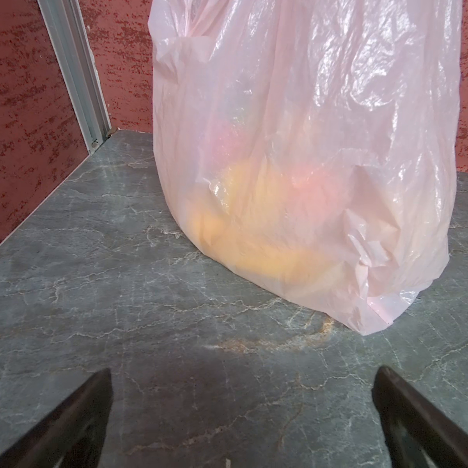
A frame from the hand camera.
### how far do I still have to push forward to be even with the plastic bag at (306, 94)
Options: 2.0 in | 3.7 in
3.7 in

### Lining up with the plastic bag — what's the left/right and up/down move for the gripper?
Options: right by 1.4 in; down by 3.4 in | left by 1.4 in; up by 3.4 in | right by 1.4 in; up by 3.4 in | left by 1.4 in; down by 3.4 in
right by 1.4 in; up by 3.4 in

